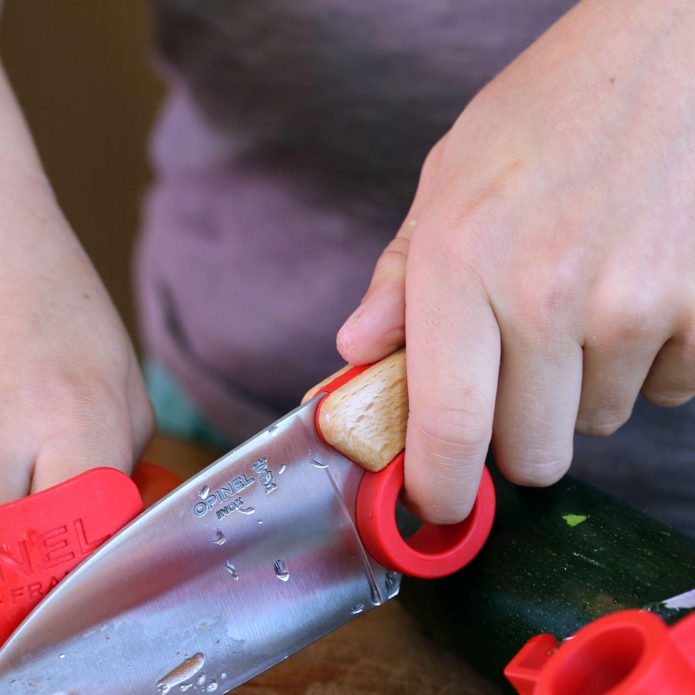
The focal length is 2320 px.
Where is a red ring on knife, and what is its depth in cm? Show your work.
Location: (428, 538)
Edges: (357, 512), (486, 540)
Size in pixels = sqrt((486 - 357)**2 + (540 - 512)**2) = 132 px
True size ~ 2.9 cm
Depth = focal length * true size / size in pixels = 2320 * 2.9 / 132 = 51.0 cm
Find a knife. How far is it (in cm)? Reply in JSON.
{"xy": [220, 576], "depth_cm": 49.2}
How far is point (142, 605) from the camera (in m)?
0.485
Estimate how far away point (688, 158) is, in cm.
46.3
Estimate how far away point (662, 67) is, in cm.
46.6
